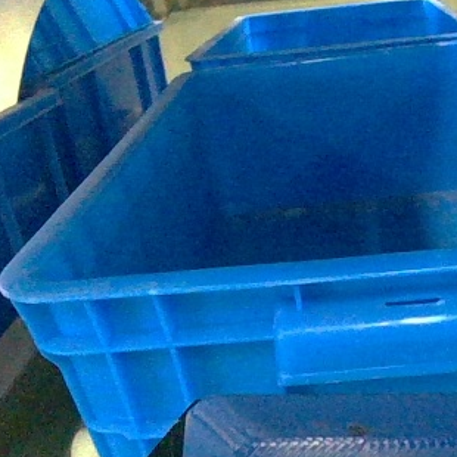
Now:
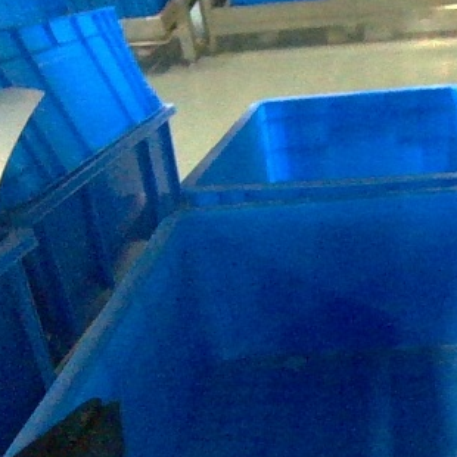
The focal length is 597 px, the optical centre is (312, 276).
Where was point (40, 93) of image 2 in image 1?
out of view
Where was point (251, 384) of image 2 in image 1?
[256, 228]
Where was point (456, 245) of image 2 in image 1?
[432, 97]
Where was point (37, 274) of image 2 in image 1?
[58, 140]
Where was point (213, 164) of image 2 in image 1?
[211, 48]
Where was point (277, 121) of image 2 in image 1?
[261, 35]
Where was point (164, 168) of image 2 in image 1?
[155, 79]
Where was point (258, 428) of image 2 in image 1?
[266, 255]
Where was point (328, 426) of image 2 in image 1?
[327, 250]
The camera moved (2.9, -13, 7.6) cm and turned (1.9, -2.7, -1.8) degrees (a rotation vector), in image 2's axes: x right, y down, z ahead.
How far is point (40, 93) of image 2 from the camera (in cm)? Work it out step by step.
Match in image 1: out of view, so can't triangulate
Depth ≈ 48.3 cm
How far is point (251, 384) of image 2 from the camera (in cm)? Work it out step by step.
Match in image 1: (256, 228)
Lens distortion: small
With the camera's turn undone = (256, 228) rotated by (-1.9, 2.7, 1.8) degrees = (286, 247)
Disparity in y = 247 − 384 = -137 px
Pixels from centre = 247 − 276 = -29 px
Depth = (focal length × move down − pixels from centre × move ahead) / disparity = (597 × (-13) − (-29) × 7.6) / (-137) = (-7761 − (-220.4)) / (-137) = -7540.6 / (-137) = 55.0 cm
